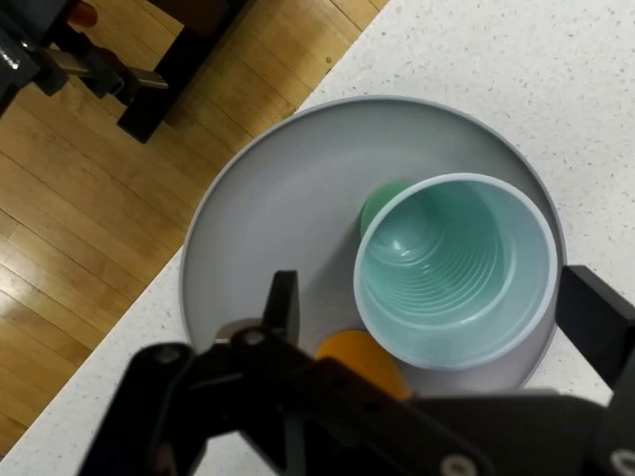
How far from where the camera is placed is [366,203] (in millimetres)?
323

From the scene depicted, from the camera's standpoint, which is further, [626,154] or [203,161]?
[203,161]

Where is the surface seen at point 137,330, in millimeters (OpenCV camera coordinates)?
(-127, 66, 348)

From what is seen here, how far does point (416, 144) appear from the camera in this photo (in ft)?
1.029

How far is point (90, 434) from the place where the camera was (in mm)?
370

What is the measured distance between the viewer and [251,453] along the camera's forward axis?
37.9 cm

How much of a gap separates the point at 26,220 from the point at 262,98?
25.35 inches

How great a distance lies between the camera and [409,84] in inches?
12.11

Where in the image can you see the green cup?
(453, 277)

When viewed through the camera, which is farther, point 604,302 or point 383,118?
point 383,118

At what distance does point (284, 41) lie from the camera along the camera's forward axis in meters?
1.097

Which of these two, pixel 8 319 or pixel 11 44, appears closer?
pixel 11 44

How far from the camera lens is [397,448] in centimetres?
7.3

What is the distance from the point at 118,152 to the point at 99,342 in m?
0.503

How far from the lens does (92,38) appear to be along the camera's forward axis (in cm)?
108.8

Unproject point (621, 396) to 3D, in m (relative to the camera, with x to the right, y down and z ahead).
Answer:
(0.053, 0.028, 0.082)

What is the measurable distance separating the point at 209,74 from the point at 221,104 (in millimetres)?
70

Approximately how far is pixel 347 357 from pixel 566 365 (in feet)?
0.591
